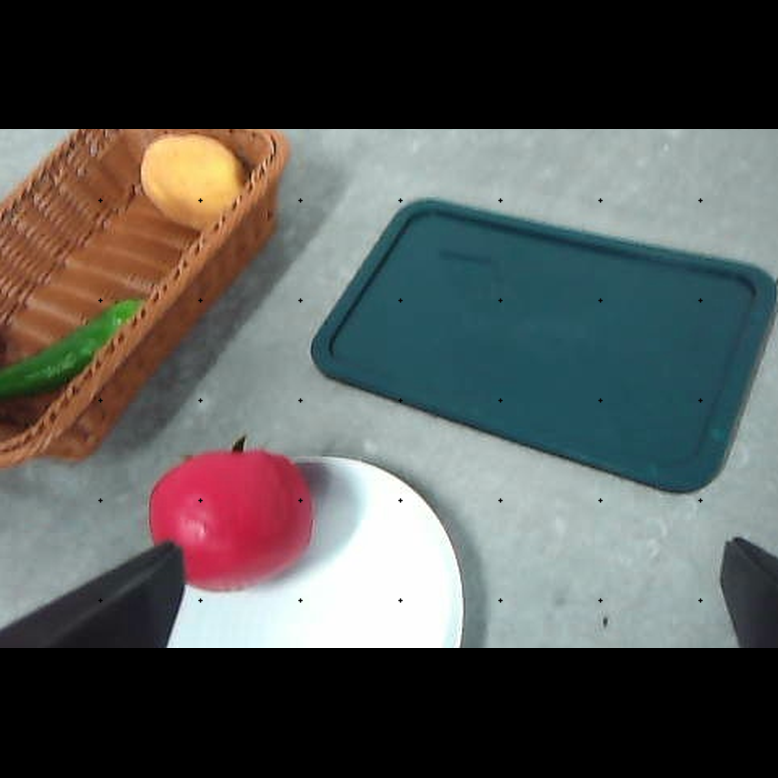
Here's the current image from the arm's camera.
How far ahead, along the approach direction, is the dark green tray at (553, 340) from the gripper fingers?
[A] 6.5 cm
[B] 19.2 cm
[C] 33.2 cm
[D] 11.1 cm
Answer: [C]
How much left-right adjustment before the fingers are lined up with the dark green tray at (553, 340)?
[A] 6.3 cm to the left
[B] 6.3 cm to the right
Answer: [B]
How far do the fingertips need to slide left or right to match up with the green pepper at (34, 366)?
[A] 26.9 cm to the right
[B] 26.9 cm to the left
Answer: [B]
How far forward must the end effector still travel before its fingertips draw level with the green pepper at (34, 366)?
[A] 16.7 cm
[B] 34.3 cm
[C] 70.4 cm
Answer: [B]
